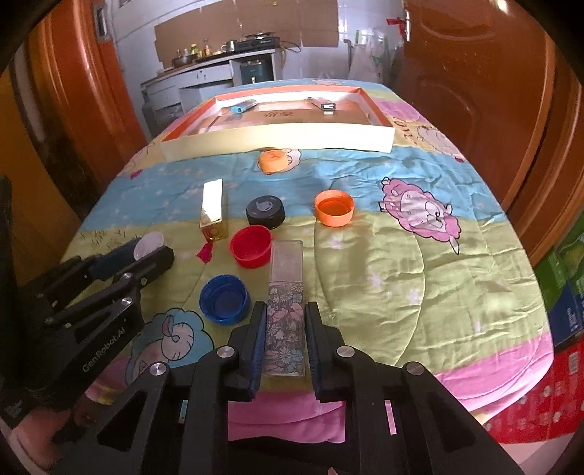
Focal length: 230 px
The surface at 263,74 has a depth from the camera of 137.7cm.
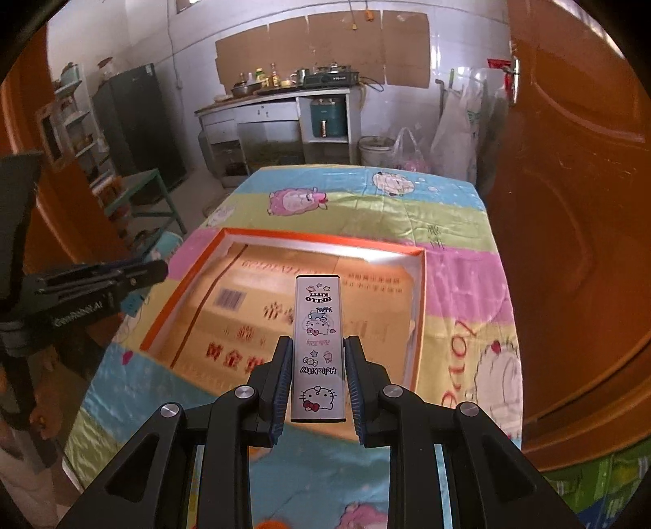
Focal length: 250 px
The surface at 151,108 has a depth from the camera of 163.5cm.
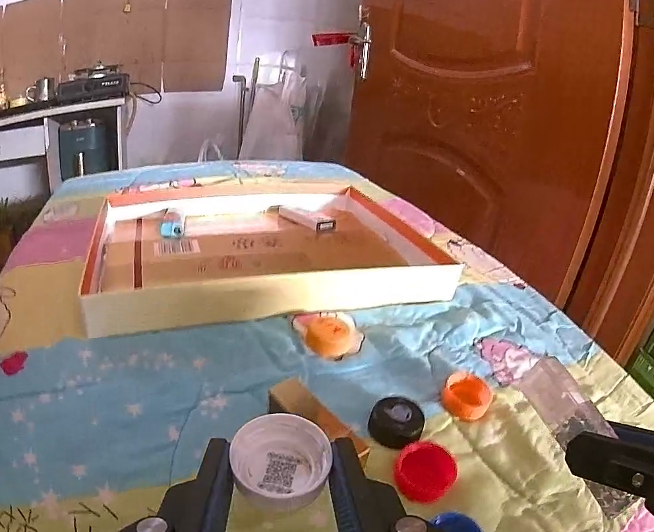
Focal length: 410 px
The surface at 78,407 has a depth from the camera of 17.9cm.
